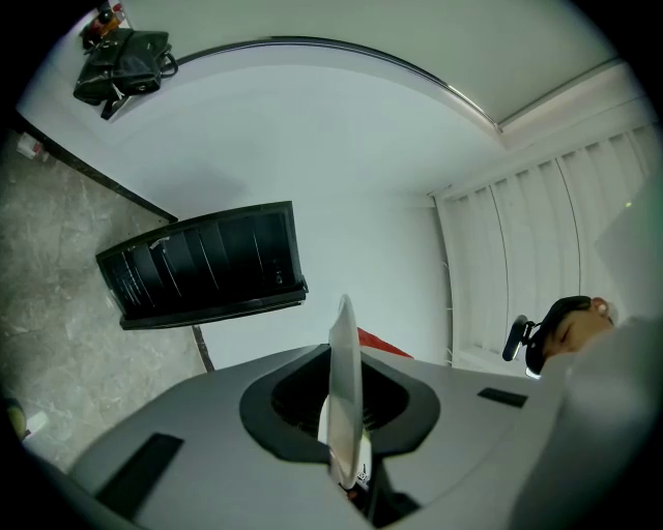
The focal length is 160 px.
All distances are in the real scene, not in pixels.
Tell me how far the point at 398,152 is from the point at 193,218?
44.57 inches

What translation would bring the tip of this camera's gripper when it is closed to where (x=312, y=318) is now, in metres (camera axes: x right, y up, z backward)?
(-0.197, -0.401, -1.185)

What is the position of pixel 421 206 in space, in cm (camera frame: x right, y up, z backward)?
(98.6, 67.4, -158.6)

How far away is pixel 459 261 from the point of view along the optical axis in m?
1.50

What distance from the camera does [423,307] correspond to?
154.9cm

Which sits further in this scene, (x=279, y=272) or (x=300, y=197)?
(x=300, y=197)

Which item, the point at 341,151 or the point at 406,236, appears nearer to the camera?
the point at 341,151

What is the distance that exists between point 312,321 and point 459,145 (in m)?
1.73

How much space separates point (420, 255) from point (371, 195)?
819 millimetres

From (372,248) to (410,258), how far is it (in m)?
0.46

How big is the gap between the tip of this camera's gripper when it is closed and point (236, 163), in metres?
0.96

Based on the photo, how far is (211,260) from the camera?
2.360 ft

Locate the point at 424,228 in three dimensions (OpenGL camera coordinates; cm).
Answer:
(101.3, 42.3, -160.1)

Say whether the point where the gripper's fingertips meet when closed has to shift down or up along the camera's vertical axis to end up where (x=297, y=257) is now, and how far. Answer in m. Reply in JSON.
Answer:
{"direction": "up", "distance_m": 0.087}

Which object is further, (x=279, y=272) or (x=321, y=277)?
(x=321, y=277)

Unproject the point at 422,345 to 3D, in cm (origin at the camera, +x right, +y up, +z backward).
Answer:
(100.0, -91.1, -153.5)

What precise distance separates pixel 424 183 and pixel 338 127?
1.14 meters

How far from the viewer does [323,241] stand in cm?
133.9

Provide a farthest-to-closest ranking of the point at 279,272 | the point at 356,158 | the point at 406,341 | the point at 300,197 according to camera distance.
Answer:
the point at 406,341 → the point at 300,197 → the point at 356,158 → the point at 279,272

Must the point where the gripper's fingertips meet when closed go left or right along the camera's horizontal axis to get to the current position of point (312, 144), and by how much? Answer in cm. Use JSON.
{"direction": "left", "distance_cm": 12.0}

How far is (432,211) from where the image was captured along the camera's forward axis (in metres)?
1.65

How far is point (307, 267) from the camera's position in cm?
130.7

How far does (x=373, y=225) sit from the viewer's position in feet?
4.76

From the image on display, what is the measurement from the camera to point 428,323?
156.2 centimetres

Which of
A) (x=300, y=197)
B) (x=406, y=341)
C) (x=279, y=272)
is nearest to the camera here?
(x=279, y=272)

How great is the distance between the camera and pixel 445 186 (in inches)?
55.30

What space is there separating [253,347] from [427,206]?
90.85 inches
